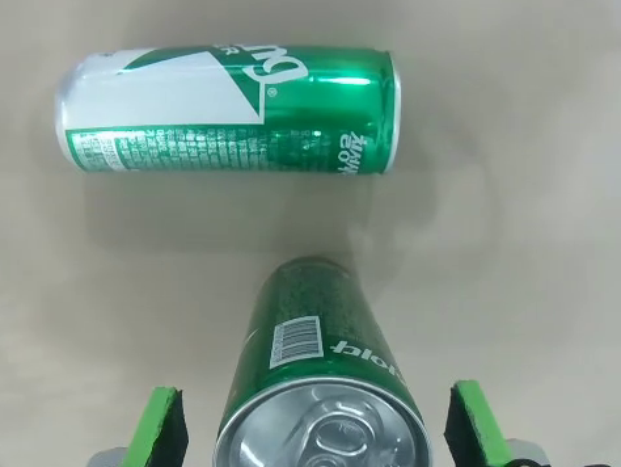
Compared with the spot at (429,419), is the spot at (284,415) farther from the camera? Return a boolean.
False

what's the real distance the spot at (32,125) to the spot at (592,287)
30.9cm.

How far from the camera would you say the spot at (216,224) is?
21.9cm.

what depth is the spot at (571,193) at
22.1cm.

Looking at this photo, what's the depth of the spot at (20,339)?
22.6cm.

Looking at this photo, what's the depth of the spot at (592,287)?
23.0cm.

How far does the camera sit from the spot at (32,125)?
21.0cm.

